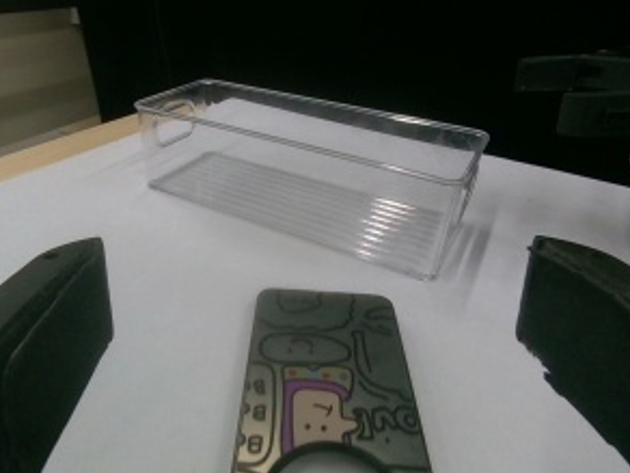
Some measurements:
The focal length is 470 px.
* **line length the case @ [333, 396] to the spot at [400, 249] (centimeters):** 13
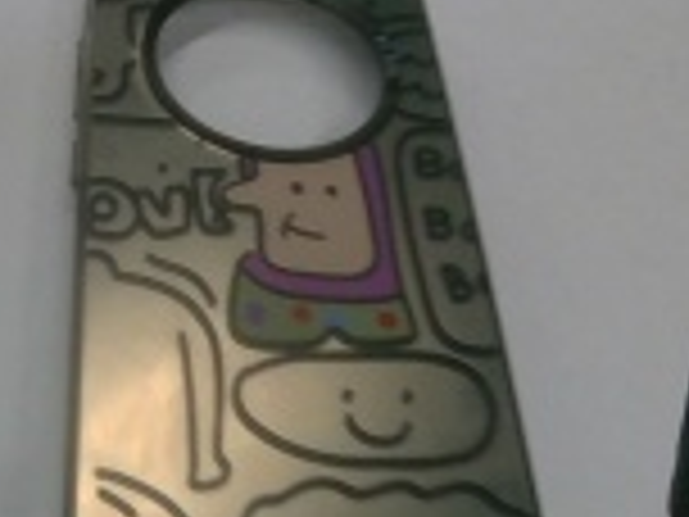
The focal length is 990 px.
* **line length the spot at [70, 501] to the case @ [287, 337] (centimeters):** 5
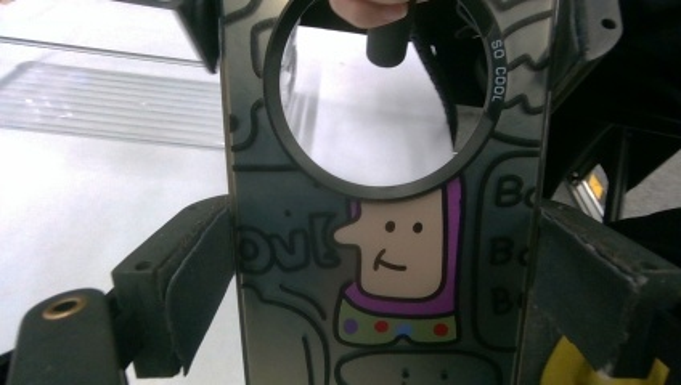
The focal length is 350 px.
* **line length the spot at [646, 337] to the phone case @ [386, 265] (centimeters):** 5
